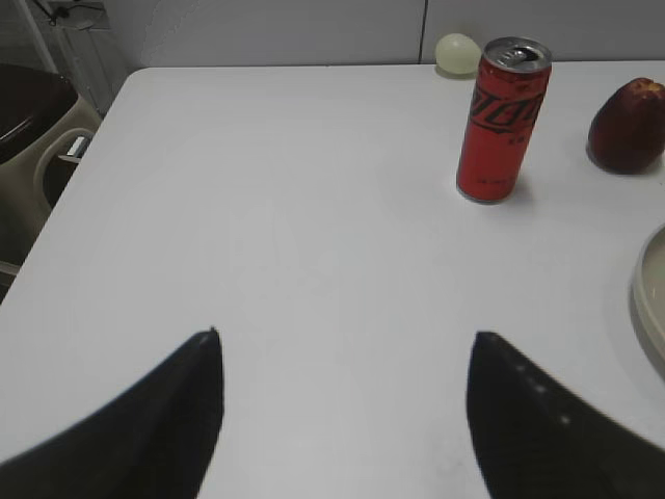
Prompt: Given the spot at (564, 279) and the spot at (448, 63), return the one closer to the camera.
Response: The spot at (564, 279)

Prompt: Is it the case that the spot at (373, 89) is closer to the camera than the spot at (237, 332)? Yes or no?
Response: No

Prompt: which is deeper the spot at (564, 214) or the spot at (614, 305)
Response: The spot at (564, 214)

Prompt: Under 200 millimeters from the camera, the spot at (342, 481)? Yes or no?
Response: No

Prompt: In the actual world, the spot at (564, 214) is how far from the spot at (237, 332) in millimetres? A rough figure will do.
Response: 318 millimeters

